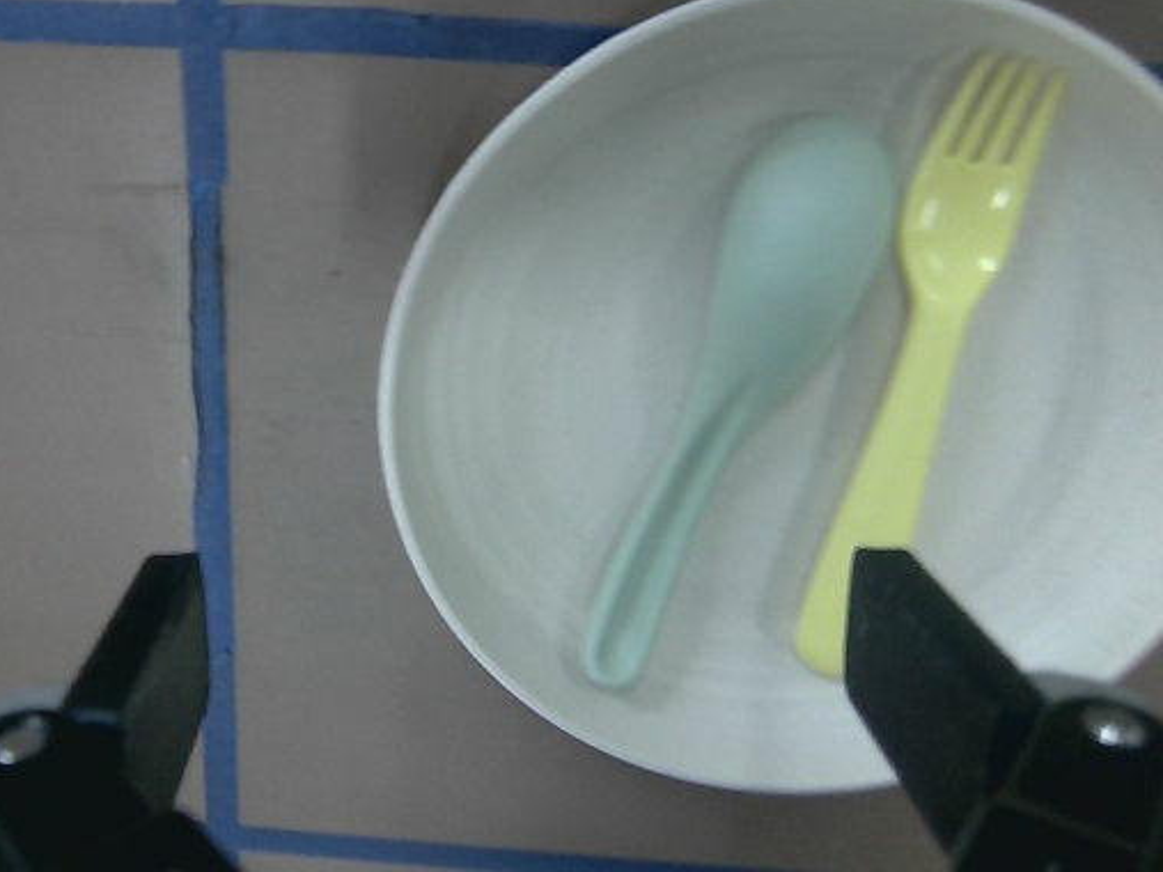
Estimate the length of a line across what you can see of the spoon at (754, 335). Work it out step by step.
Physical span ≈ 15.3 cm
Opposite edges: (587, 671), (860, 125)
Span in the image = √((860 − 587)² + (671 − 125)²) = 610 px
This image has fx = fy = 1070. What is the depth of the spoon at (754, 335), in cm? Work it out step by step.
Depth = focal length × physical span / span in the image = 1070 × 15.3 / 610 = 26.8 cm
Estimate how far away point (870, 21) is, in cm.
22.2
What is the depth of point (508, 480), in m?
0.279
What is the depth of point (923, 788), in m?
0.121
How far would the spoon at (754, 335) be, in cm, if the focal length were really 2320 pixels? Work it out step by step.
Depth = focal length × physical span / span in the image = 2320 × 15.3 / 610 = 58.2 cm
